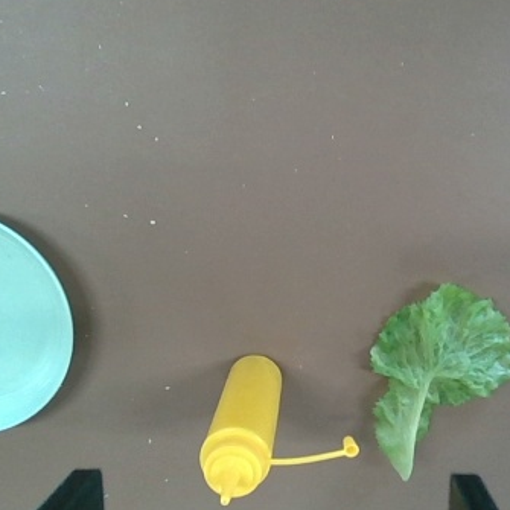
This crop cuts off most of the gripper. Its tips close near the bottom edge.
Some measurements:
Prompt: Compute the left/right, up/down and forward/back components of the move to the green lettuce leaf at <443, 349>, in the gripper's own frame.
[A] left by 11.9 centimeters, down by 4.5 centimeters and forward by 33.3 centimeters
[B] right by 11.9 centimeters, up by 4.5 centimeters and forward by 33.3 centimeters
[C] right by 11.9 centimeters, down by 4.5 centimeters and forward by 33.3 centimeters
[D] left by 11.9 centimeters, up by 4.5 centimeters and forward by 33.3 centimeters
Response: C

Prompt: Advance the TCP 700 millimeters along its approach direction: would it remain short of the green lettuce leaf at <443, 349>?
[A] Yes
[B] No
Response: B

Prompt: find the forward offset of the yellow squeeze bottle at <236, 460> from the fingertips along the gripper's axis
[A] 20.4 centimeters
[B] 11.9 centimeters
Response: A

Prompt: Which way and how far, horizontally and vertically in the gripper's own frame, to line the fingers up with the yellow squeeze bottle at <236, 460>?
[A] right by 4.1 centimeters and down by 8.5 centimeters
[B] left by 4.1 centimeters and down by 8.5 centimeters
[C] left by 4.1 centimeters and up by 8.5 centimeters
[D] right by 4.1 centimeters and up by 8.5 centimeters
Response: B

